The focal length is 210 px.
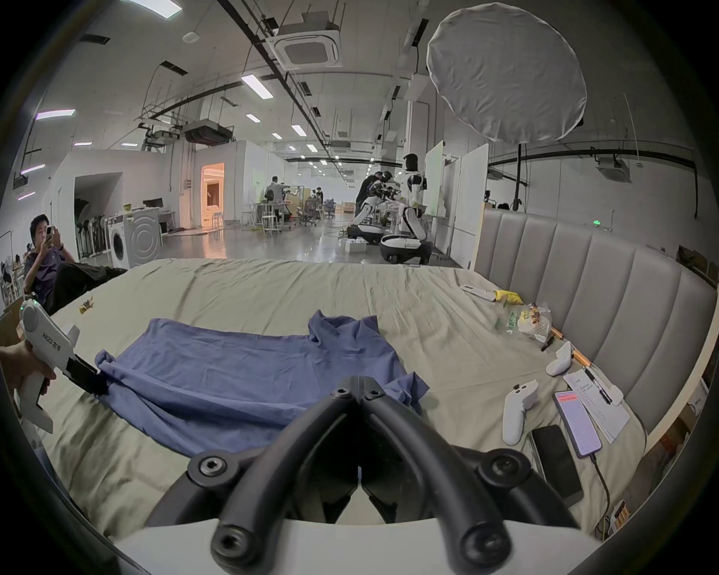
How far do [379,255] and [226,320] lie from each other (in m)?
2.943

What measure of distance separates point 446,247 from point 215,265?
140.11 inches

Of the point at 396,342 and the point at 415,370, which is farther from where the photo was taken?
the point at 396,342

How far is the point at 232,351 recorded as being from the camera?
0.365 meters

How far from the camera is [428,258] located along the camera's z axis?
288.7 centimetres

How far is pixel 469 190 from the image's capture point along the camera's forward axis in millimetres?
2603

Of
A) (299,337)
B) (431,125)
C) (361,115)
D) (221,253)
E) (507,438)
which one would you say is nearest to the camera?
(507,438)

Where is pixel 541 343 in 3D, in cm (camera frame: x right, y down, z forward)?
(51.1, 15.7, 44.1)

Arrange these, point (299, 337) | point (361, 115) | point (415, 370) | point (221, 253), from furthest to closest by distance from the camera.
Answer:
1. point (361, 115)
2. point (221, 253)
3. point (299, 337)
4. point (415, 370)

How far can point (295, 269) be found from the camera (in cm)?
88.6

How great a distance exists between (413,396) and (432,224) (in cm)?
431.6

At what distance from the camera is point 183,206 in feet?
17.181

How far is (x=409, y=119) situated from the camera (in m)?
4.796

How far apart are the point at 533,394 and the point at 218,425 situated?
1.626 feet

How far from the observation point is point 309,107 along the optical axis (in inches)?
210.73

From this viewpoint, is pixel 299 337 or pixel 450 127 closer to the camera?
pixel 299 337

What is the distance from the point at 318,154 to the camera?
21.432 feet

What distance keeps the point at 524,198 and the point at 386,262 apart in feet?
21.000

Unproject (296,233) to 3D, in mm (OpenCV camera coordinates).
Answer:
(-1608, -1382, 5092)

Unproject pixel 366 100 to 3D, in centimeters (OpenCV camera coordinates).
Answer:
(21.1, -601.5, 509.8)

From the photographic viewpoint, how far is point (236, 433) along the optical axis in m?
0.213

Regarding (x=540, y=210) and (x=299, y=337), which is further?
(x=540, y=210)

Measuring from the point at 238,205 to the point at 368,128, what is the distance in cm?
524.1
